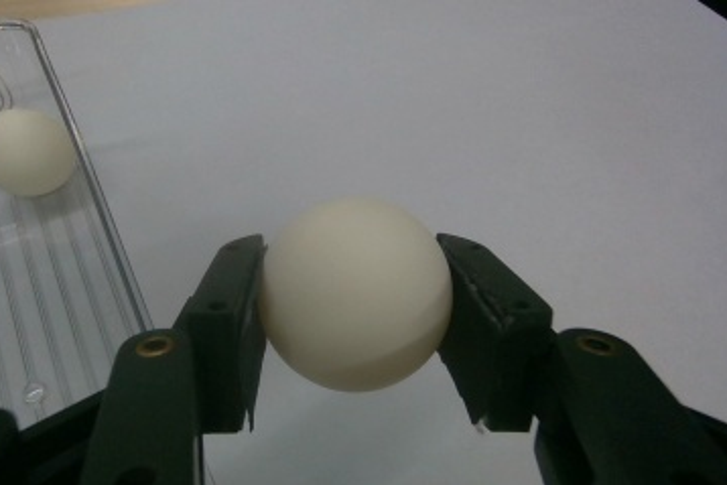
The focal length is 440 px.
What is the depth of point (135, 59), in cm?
27.6
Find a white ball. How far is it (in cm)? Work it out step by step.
Pixel: (23, 147)
Opposite edges: (6, 190), (44, 114)
Size in pixels = sqrt((44 - 6)**2 + (190 - 114)**2) = 85 px
True size ~ 3.8 cm
Distance = focal length * true size / size in pixels = 440 * 3.8 / 85 = 19.7 cm
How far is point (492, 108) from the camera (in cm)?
30.3
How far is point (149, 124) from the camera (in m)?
0.250
